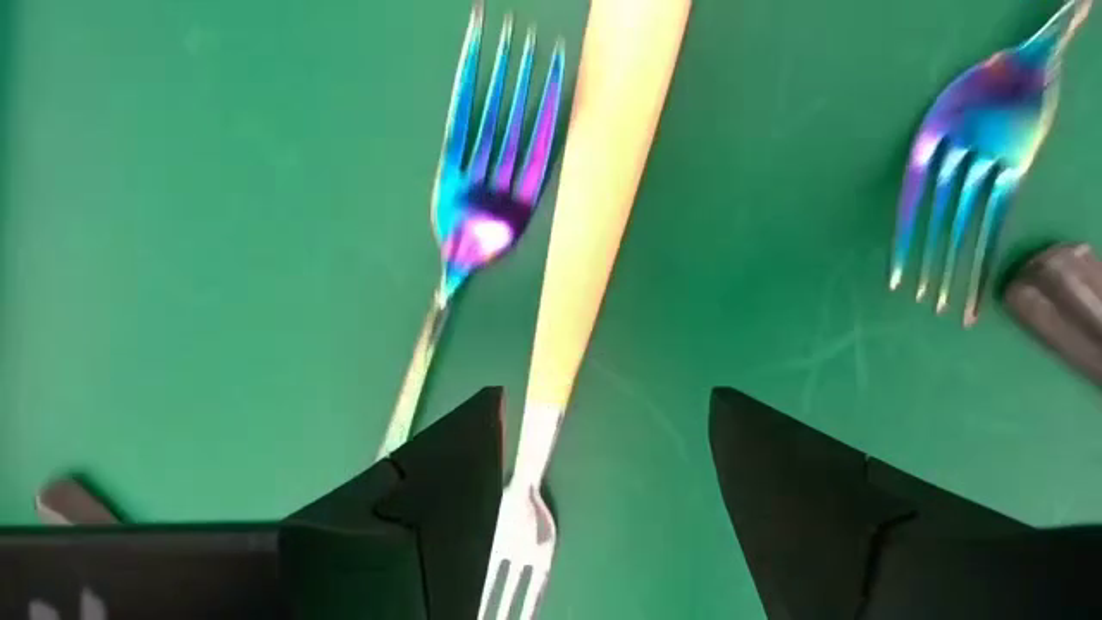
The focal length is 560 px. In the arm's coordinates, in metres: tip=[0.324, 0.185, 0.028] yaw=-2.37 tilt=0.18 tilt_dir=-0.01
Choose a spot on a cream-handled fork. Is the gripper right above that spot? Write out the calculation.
Cream-handled fork: at (577, 259)
Going straight down, the gripper lands at: (613, 365)
Gap right in the picture ≈ -0.008 m
Gap up in the picture ≈ 0.027 m
Picture right, in the arm's axes = (cos(yaw), sin(yaw)) = (cos(-2.37), sin(-2.37)) = (-0.717, -0.697)
Picture up, in the arm's axes = (-sin(yaw), cos(yaw)) = (0.697, -0.717)
Move = gap right × picture right + gap up × picture up = -0.008 × (-0.717, -0.697) + 0.027 × (0.697, -0.717) = (0.025, -0.014) m
Target = tip + move = (0.324, 0.185) + (0.025, -0.014) = (0.349, 0.171) m
Length of the move = √(0.025² + (-0.014)²) = 0.029 m
Lined up (within 0.02 m)? 0.029 ≥ 0.02, so no
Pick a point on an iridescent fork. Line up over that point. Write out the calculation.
Iridescent fork: at (482, 224)
Going straight down, the gripper lands at: (613, 365)
Gap right in the picture ≈ -0.032 m
Gap up in the picture ≈ 0.035 m
Picture right, in the arm's axes = (cos(yaw), sin(yaw)) = (cos(-2.37), sin(-2.37)) = (-0.717, -0.697)
Picture up, in the arm's axes = (-sin(yaw), cos(yaw)) = (0.697, -0.717)
Move = gap right × picture right + gap up × picture up = -0.032 × (-0.717, -0.697) + 0.035 × (0.697, -0.717) = (0.047, -0.003) m
Target = tip + move = (0.324, 0.185) + (0.047, -0.003) = (0.371, 0.182) m
Length of the move = √(0.047² + (-0.003)²) = 0.047 m
Lined up before the move (within 0.02 m)? 0.047 ≥ 0.02, so no
